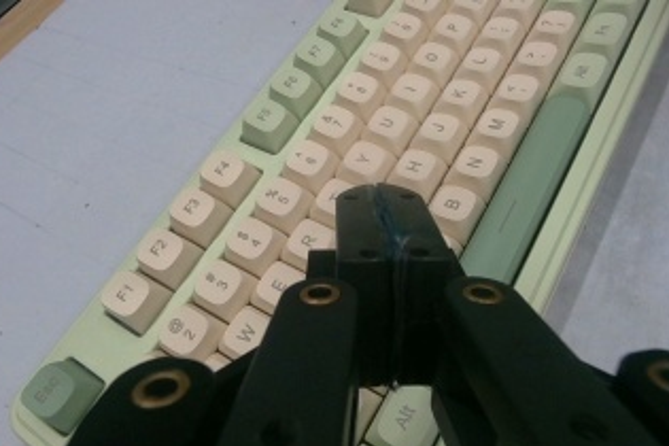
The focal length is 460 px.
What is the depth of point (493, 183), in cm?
16.1
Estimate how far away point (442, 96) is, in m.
0.179
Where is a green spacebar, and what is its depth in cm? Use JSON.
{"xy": [495, 253], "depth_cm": 14.6}
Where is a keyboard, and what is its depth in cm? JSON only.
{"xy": [457, 100], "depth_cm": 17.6}
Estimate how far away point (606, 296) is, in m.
0.160
